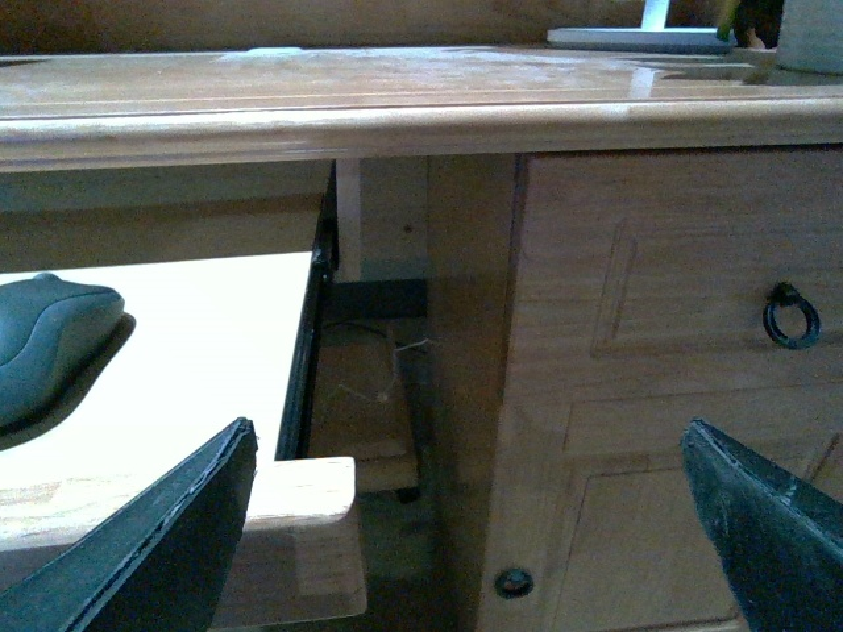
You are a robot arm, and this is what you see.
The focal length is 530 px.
How far must I translate sideways so my jaws align with the mouse at [46, 342]?
1. 0.149 meters to the left
2. 0.149 meters to the right
-> 1
how far do the fingers have to go forward to get to the mouse at [46, 342]
1. 0.193 meters
2. 0.040 meters
3. 0.421 meters
4. 0.088 meters
-> 4
